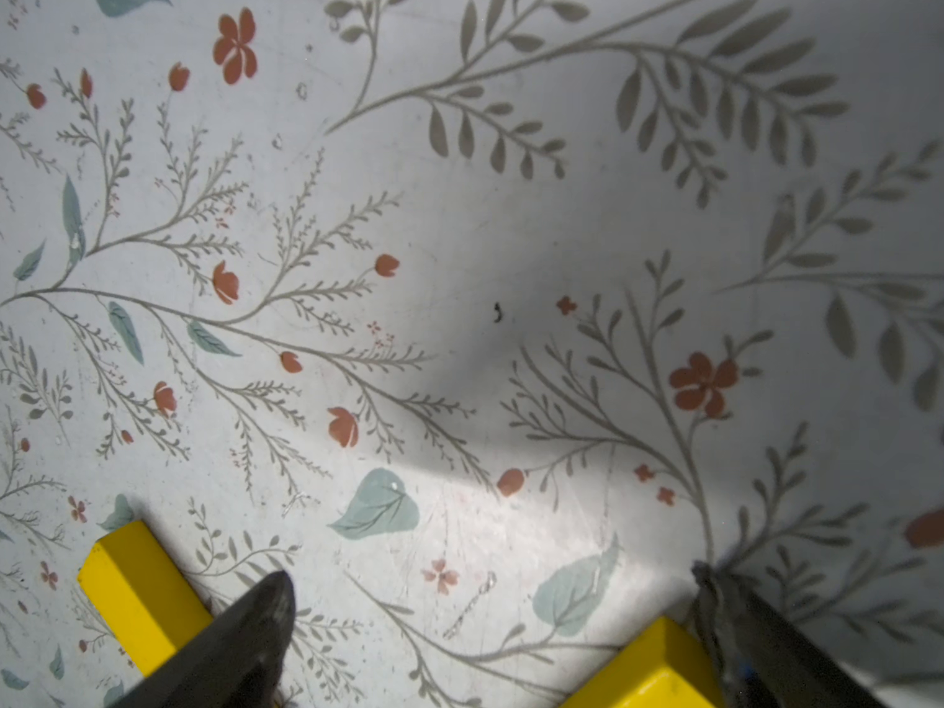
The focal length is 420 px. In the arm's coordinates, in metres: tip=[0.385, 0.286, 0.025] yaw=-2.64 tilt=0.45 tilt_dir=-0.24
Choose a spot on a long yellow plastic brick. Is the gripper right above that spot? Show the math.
Long yellow plastic brick: pixel (656, 692)
Going straight down, the gripper lands at: (528, 559)
Gap right in the picture ≈ 0.033 m
Gap up in the picture ≈ -0.016 m
Picture right, in the arm's axes = (cos(yaw), sin(yaw)) = (cos(-2.64), sin(-2.64)) = (-0.877, -0.481)
Picture up, in the arm's axes = (-sin(yaw), cos(yaw)) = (0.481, -0.877)
Move = gap right × picture right + gap up × picture up = 0.033 × (-0.877, -0.481) + (-0.016) × (0.481, -0.877) = (-0.037, -0.002) m
Goal = tip + move = (0.385, 0.286) + (-0.037, -0.002) = (0.348, 0.284) m
Length of the move = √((-0.037)² + (-0.002)²) = 0.037 m
Lined up (within 0.02 m)? 0.037 ≥ 0.02, so no
